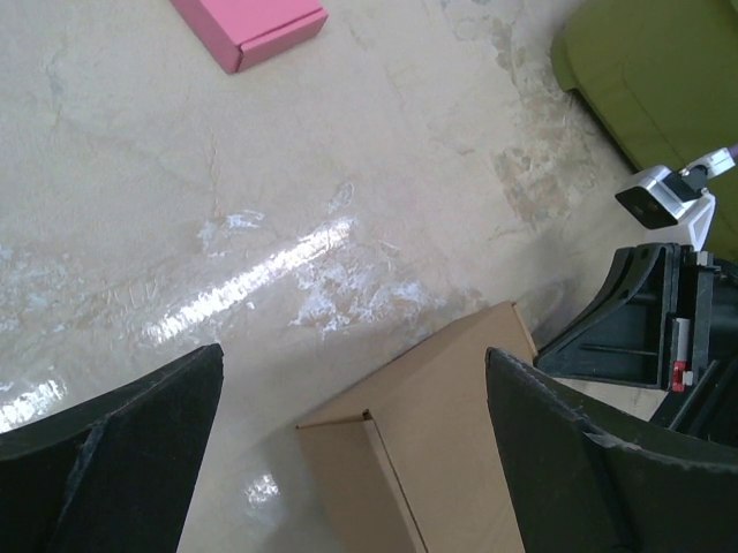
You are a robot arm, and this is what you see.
What's the z-distance of the point at <47, 445> from the camera (cm)?
The camera is 7.0 cm from the point at <47, 445>.
What's the z-distance of the point at <185, 470> from the camera (cm)?
The camera is 11.8 cm from the point at <185, 470>.
What's the z-distance of the point at <355, 57> from the camera (cm)?
The camera is 36.7 cm from the point at <355, 57>.
What's the z-distance of the point at <80, 280> from the camera (cm)?
The camera is 25.3 cm from the point at <80, 280>.
What's the z-distance of the point at <614, 186> from the camera (cm)?
The camera is 48.1 cm from the point at <614, 186>.
What's the z-distance of the point at <593, 509> from the camera (cm)?
The camera is 7.6 cm from the point at <593, 509>.
